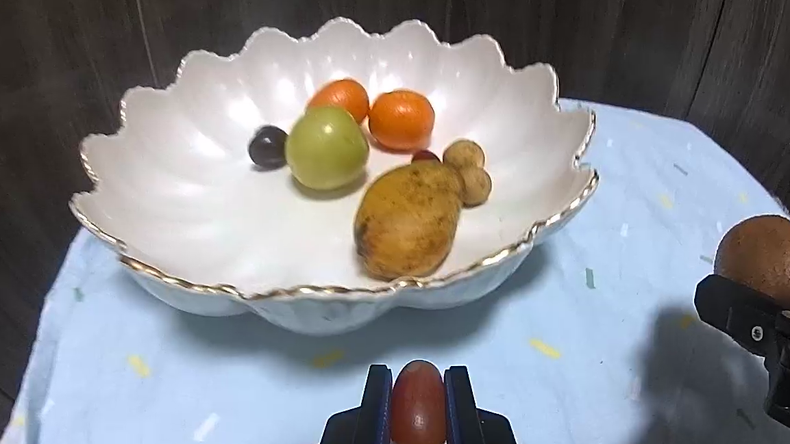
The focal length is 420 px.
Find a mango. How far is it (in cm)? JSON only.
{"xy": [412, 224], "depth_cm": 17.8}
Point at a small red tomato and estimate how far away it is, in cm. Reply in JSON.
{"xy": [417, 416], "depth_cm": 10.7}
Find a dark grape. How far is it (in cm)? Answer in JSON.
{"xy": [266, 147], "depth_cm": 24.3}
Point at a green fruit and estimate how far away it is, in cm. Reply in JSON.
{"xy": [327, 147], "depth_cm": 21.5}
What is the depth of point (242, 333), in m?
0.181
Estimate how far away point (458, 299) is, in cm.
15.6
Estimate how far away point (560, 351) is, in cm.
18.7
